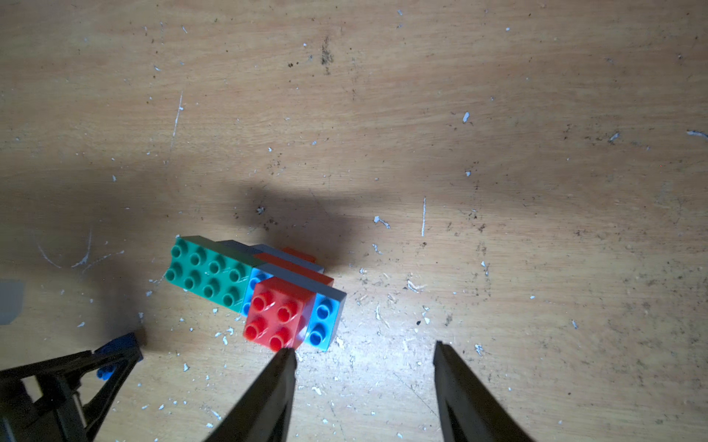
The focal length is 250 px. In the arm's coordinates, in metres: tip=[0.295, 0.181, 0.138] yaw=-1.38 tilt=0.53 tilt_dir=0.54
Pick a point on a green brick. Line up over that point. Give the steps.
Green brick: at (210, 269)
Going straight down, the gripper lands at: (387, 286)
Offset right in the picture ~ -0.111 m
Offset up in the picture ~ 0.020 m
Picture right, in the arm's axes = (cos(yaw), sin(yaw)) = (cos(-1.38), sin(-1.38)) = (0.190, -0.982)
Picture up, in the arm's axes = (-sin(yaw), cos(yaw)) = (0.982, 0.190)
Move = offset right * picture right + offset up * picture up = -0.111 * (0.190, -0.982) + 0.020 * (0.982, 0.190) = (-0.001, 0.113) m
Target = tip + move = (0.295, 0.181) + (-0.001, 0.113) = (0.294, 0.294) m
Distance to move = sqrt((-0.001)**2 + 0.113**2) = 0.113 m
Already lined up (within 0.02 m)? 0.113 >= 0.02, so no
